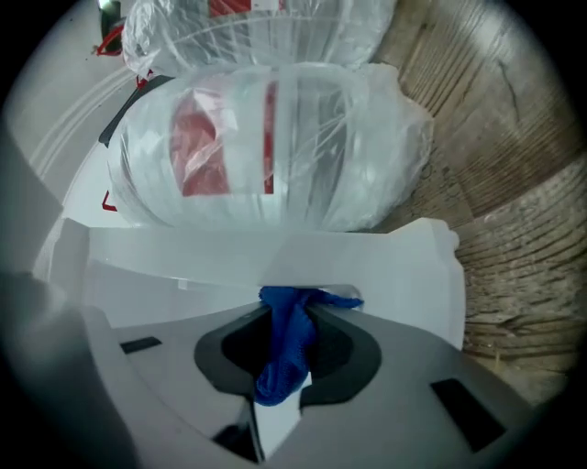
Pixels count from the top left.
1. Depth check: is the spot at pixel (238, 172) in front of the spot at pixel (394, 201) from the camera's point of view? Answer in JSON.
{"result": true}
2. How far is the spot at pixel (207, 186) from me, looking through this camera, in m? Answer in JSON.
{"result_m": 0.112}
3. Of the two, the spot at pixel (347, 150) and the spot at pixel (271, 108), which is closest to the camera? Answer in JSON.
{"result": "spot at pixel (271, 108)"}
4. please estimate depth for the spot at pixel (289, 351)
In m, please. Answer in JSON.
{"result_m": 0.077}
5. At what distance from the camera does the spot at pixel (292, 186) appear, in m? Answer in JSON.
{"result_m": 0.123}
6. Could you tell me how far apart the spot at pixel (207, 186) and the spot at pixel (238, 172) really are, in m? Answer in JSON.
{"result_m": 0.033}
